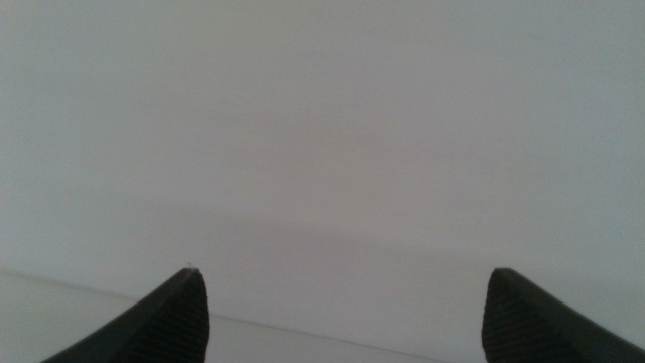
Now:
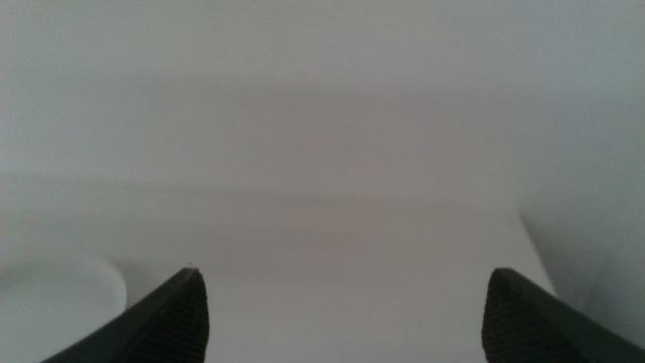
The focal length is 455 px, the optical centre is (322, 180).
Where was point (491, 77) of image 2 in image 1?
[474, 255]
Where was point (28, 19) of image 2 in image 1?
[40, 147]
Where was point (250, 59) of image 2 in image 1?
[248, 210]
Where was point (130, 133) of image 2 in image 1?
[119, 258]
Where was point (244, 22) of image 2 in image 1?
[247, 178]
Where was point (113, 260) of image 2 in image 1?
out of view
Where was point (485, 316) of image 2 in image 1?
on the gripper
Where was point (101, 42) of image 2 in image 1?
[107, 177]
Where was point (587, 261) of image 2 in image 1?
out of view
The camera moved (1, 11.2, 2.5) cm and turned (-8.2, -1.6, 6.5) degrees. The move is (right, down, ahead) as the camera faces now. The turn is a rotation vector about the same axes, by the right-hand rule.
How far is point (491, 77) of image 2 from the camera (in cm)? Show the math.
Same point in image 1: (474, 255)
Lens distortion: small
With the camera's turn undone = (474, 255) rotated by (8.2, 1.6, -6.5) degrees = (490, 171)
Shift in y = 171 - 77 = 94 px
Pixels from centre = 171 - 180 = -9 px
Depth = (focal length · move down - pixels from centre · move ahead) / shift = (455 · 11.2 - (-9) · 2.5) / 94 = (5096 - (-22.5)) / 94 = 5118.5 / 94 = 54.5 cm
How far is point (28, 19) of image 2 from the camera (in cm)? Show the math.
Same point in image 1: (40, 147)
Lens distortion: small
With the camera's turn undone = (40, 147) rotated by (8.2, 1.6, -6.5) degrees = (47, 113)
Shift in y = 113 - 19 = 94 px
Pixels from centre = 113 - 180 = -67 px
Depth = (focal length · move down - pixels from centre · move ahead) / shift = (455 · 11.2 - (-67) · 2.5) / 94 = (5096 - (-167.5)) / 94 = 5263.5 / 94 = 56.0 cm
